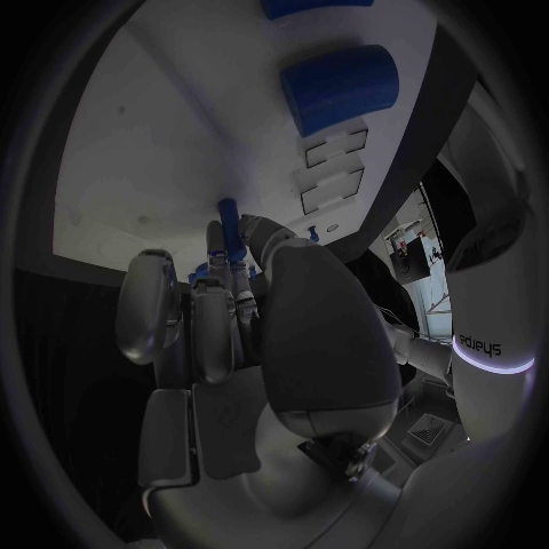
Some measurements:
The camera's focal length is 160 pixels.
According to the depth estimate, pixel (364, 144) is 98 mm from the camera.
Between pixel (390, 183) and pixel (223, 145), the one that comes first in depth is pixel (223, 145).
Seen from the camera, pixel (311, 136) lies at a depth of 95 mm.
